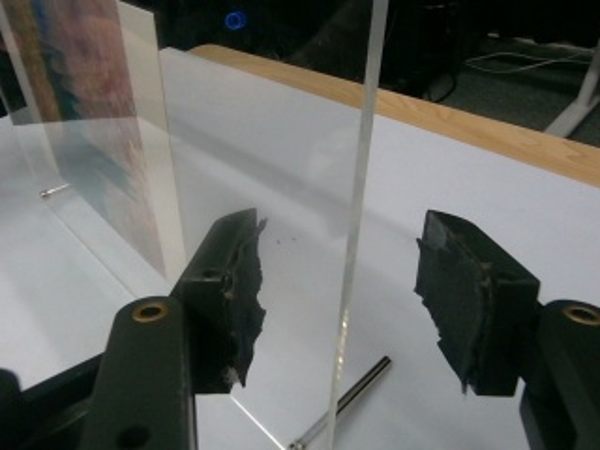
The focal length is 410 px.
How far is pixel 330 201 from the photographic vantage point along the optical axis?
3.27 inches

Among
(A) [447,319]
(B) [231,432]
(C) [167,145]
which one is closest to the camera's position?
(A) [447,319]

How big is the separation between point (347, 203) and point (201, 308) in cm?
3.4

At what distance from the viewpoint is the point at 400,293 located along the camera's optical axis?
252 mm

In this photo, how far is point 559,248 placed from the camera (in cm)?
26.2

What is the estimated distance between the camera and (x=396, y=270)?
26.5 cm

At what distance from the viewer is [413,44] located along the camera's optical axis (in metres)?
1.632

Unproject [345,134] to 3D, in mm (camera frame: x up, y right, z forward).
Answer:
(17, 9, 76)

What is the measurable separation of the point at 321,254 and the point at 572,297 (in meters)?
0.214

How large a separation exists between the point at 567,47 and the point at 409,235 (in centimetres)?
207.5

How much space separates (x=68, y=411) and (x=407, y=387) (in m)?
0.182

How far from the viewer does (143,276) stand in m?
0.287

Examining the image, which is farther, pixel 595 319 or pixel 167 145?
pixel 167 145

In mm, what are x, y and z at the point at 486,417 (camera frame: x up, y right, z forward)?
(-93, 90, 195)

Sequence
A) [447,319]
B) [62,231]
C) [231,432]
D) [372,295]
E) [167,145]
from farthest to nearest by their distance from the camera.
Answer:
1. [62,231]
2. [372,295]
3. [231,432]
4. [167,145]
5. [447,319]

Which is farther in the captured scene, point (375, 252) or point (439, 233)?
point (375, 252)

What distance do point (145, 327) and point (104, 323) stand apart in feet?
0.743

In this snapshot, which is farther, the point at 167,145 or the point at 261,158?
the point at 167,145

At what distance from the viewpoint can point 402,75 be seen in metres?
1.717

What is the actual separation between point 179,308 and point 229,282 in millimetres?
10

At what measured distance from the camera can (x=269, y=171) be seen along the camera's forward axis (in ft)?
0.303

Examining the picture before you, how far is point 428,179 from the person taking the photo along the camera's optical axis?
1.073 ft

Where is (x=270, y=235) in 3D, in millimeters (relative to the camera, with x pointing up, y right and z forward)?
(-3, -7, 100)
